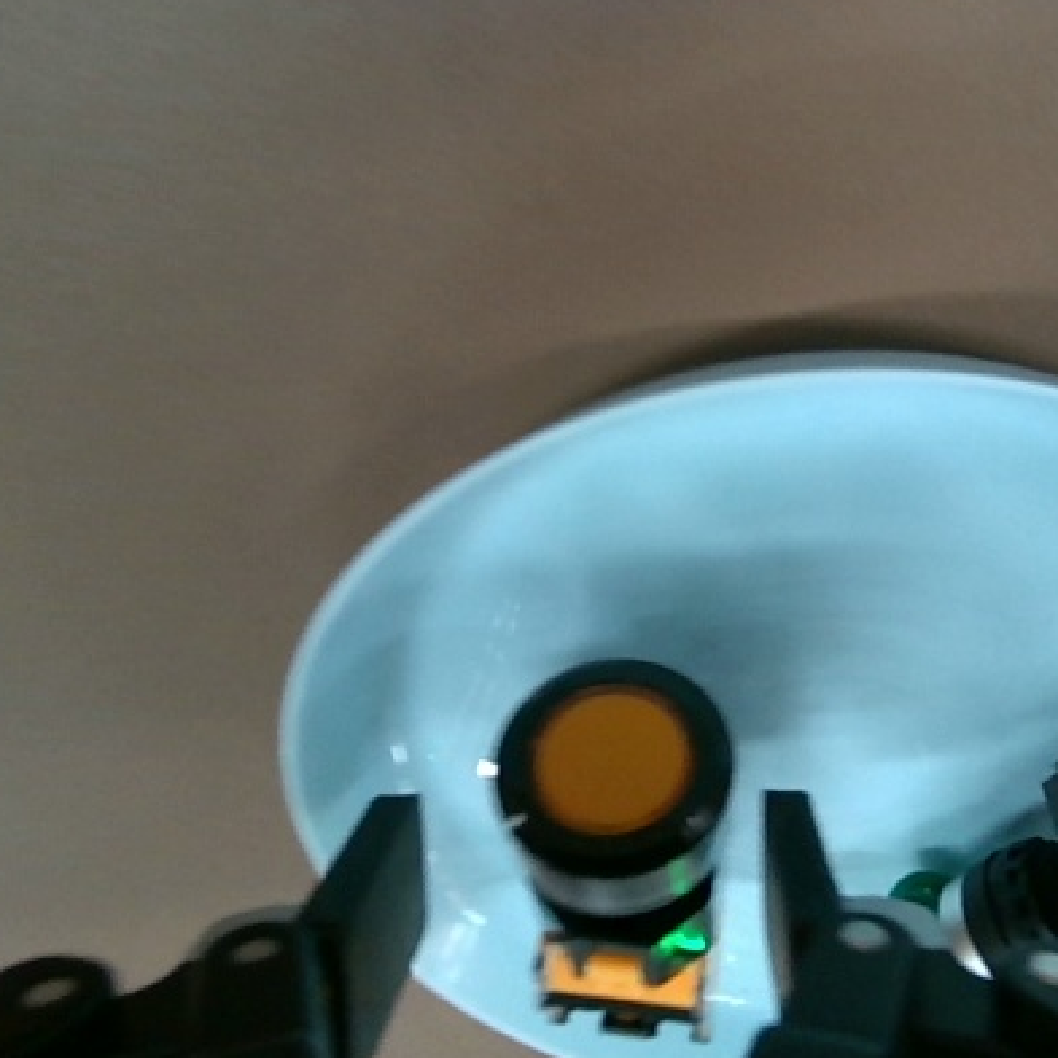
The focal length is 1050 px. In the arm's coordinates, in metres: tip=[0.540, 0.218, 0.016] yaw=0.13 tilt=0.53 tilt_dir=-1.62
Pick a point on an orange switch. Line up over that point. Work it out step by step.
Orange switch: at (612, 776)
Where the gripper would land: (594, 845)
Offset right in the image: about 0.005 m
Offset up in the image: about 0.023 m
Image right, in the arm's axes = (cos(yaw), sin(yaw)) = (cos(0.13), sin(0.13)) = (0.992, 0.130)
Image up, in the arm's axes = (-sin(yaw), cos(yaw)) = (-0.130, 0.992)
Move = offset right * image right + offset up * image up = 0.005 * (0.992, 0.130) + 0.023 * (-0.130, 0.992) = (0.002, 0.023) m
New position = tip + move = (0.540, 0.218) + (0.002, 0.023) = (0.542, 0.241) m
Distance to move = sqrt(0.002^2 + 0.023^2) = 0.023 m
Already lined up (within 0.02 m)? 0.023 >= 0.02, so no
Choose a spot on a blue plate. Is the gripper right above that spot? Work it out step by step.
Blue plate: at (868, 520)
Where the gripper would land: (594, 845)
Offset right in the image: about 0.040 m
Offset up in the image: about 0.047 m
Image right, in the arm's axes = (cos(yaw), sin(yaw)) = (cos(0.13), sin(0.13)) = (0.992, 0.130)
Image up, in the arm's axes = (-sin(yaw), cos(yaw)) = (-0.130, 0.992)
Move = offset right * image right + offset up * image up = 0.040 * (0.992, 0.130) + 0.047 * (-0.130, 0.992) = (0.034, 0.052) m
New position = tip + move = (0.540, 0.218) + (0.034, 0.052) = (0.574, 0.270) m
Distance to move = sqrt(0.034^2 + 0.052^2) = 0.062 m
Lined up (within 0.02 m)? 0.062 >= 0.02, so no
